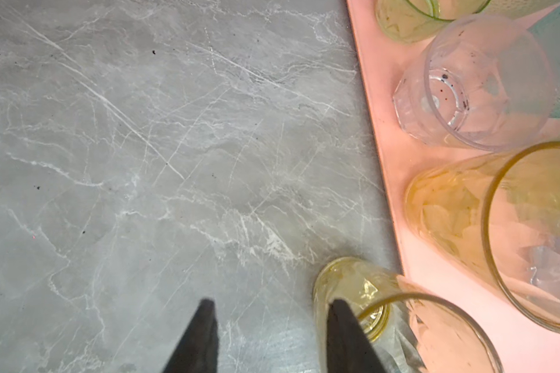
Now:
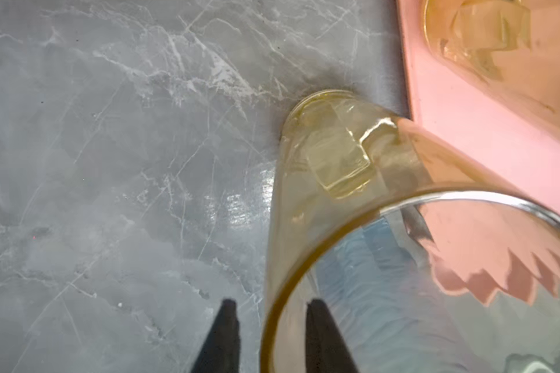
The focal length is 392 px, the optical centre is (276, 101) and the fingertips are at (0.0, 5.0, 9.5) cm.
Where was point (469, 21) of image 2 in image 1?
[428, 215]
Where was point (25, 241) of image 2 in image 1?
out of view
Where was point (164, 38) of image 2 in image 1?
[237, 217]
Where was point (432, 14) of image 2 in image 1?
[410, 207]
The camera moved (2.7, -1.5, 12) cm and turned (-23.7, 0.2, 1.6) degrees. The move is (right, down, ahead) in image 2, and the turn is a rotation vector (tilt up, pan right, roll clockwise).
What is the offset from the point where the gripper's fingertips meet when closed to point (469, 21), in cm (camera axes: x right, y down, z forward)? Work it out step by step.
Match in image 1: (428, 215)
Lens distortion: small
Without the rotation = (428, 215) rotated by (23.7, -0.2, -1.6) degrees = (423, 45)
Parallax in x = 423 - 469 = -46 px
Pixels from centre = 423 - 276 = 147 px
Depth = (focal length * move right - pixels from centre * move ahead) / parallax = (392 * 2.7 - 147 * 12) / (-46) = (1058.4 - 1764) / (-46) = -705.6 / (-46) = 15.3 cm
Right of the camera ≈ 7.5 cm
Down from the camera ≈ -2.9 cm
From the fingertips = (right, down, depth) - fingertips = (7.5, -2.9, 15.3) - (0.0, 5.0, 9.5) = (7.5, -7.9, 5.8) cm
Between the fingers? no
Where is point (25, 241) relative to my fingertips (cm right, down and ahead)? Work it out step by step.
Match in image 1: out of view, so can't triangulate
Depth ≈ 23.3 cm
Right of the camera ≈ -14.9 cm
Down from the camera ≈ 7.9 cm
From the fingertips = (right, down, depth) - fingertips = (-14.9, 7.9, 23.3) - (0.0, 5.0, 9.5) = (-14.9, 2.9, 13.8) cm
Between the fingers? no
